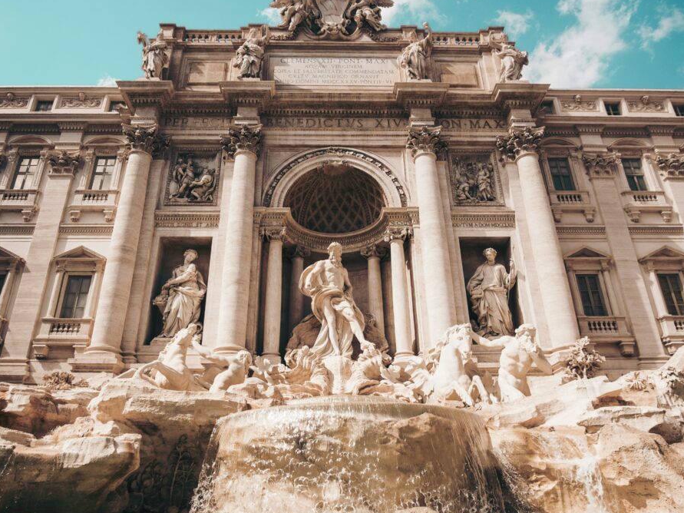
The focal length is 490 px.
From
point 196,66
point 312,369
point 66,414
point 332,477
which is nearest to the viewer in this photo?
point 332,477

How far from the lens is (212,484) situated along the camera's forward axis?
816cm

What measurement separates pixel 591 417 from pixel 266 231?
12.3 m

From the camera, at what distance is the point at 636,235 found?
1919 centimetres

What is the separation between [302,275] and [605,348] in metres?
10.8

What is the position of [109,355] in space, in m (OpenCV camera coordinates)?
(-7.29, 3.09, 15.18)

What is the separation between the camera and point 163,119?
789 inches

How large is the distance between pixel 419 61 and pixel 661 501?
58.4 feet

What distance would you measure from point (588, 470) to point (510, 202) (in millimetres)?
12708

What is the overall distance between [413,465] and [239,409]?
3.50m

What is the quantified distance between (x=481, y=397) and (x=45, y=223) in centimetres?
1686

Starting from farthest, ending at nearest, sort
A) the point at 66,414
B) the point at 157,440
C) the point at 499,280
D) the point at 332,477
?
the point at 499,280 > the point at 66,414 > the point at 157,440 > the point at 332,477

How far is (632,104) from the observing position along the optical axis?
72.7 ft

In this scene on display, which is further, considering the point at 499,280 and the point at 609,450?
the point at 499,280

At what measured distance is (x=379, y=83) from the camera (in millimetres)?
20855

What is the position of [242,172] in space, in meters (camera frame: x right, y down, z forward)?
(-3.74, -3.15, 18.26)

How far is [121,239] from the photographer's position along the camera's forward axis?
55.8 feet

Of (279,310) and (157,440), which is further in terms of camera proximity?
(279,310)

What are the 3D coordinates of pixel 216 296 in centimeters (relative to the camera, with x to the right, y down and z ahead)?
(-433, 139, 1684)

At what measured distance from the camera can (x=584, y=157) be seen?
67.8 feet

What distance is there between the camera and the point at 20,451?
706 centimetres

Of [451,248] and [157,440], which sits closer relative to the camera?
[157,440]

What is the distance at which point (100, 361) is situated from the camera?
49.3 feet
